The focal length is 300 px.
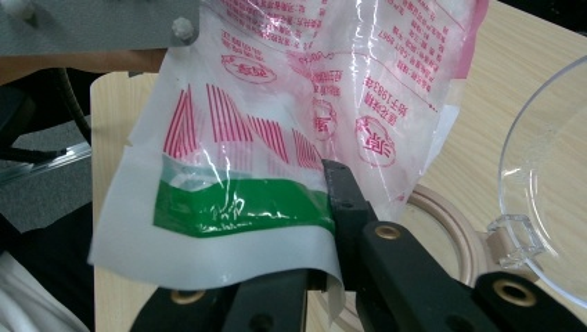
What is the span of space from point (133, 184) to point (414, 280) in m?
0.064

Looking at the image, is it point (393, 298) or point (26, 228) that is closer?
point (393, 298)

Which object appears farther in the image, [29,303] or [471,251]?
[29,303]

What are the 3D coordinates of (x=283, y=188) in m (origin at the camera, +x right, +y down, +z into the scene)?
(-0.003, 0.006, 0.080)

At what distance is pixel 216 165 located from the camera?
7.7 centimetres

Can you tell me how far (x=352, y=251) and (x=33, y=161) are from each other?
1.659m

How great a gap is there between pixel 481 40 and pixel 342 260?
0.430 meters

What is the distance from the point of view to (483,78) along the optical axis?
34.3 centimetres

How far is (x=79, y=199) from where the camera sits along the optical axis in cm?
117.7

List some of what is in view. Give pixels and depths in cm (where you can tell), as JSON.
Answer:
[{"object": "thin white-and-green strip", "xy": [242, 208], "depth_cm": 7.3}, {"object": "clear plastic bowl", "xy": [547, 201]}, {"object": "tan ring-shaped lid", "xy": [449, 228]}]

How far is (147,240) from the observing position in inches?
2.48

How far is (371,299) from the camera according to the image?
0.251 feet

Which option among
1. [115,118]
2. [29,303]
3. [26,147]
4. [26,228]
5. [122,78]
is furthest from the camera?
[26,147]

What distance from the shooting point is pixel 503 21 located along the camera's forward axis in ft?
1.360

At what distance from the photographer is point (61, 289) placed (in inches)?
12.50

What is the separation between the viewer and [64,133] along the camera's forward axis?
4.701 ft

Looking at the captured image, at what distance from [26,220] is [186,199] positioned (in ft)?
4.809

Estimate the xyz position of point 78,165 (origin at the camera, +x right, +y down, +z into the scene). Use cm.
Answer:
(-93.2, -0.2, 129.6)
